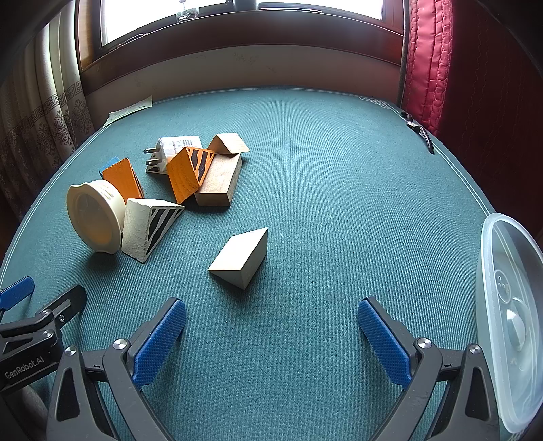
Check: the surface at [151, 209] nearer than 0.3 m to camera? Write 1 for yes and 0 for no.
1
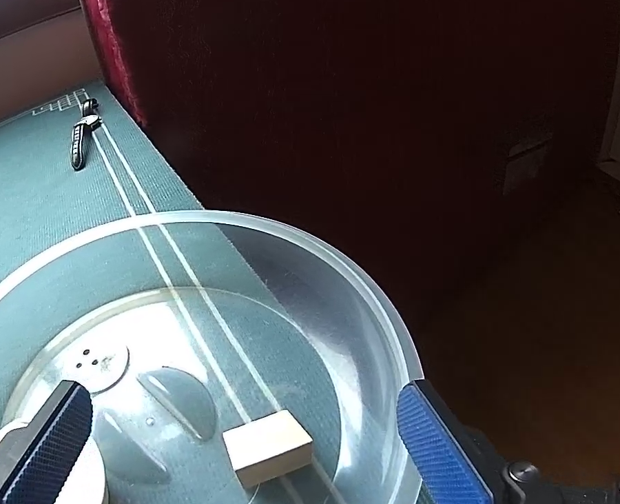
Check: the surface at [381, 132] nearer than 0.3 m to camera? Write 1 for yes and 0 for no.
0
